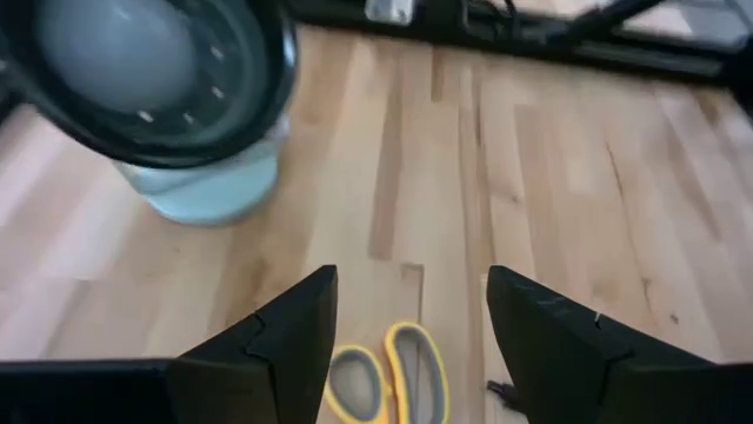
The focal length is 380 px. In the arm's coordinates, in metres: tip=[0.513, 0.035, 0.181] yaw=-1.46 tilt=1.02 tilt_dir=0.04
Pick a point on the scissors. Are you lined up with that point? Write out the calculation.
Scissors: pixel (406, 330)
Where the gripper would land if lowered straight down: (371, 403)
Error right in the image: about 0.023 m
Error up in the image: about 0.044 m
Image right, in the arm's axes = (cos(yaw), sin(yaw)) = (cos(-1.46), sin(-1.46)) = (0.111, -0.994)
Image up, in the arm's axes = (-sin(yaw), cos(yaw)) = (0.994, 0.111)
Move = error right * image right + error up * image up = 0.023 * (0.111, -0.994) + 0.044 * (0.994, 0.111) = (0.046, -0.018) m
Goal = tip + move = (0.513, 0.035) + (0.046, -0.018) = (0.559, 0.017) m
Length of the move = sqrt(0.046^2 + (-0.018)^2) = 0.049 m
Lined up (within 0.02 m)? 0.049 >= 0.02, so no
